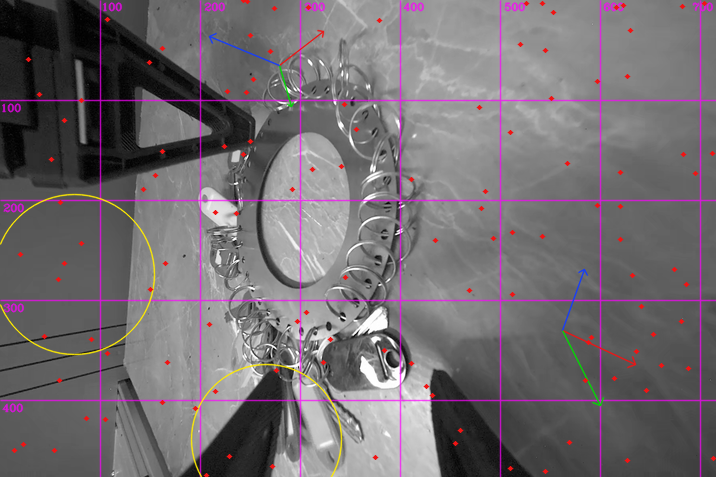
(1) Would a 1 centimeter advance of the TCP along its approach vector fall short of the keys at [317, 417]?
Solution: Yep.
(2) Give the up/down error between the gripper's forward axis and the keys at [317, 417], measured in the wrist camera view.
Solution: 5.6 centimeters down in the wrist view.
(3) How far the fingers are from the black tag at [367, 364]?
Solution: Around 3.0 centimeters to the black tag at [367, 364].
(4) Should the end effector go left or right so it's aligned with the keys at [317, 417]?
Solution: Should be left.
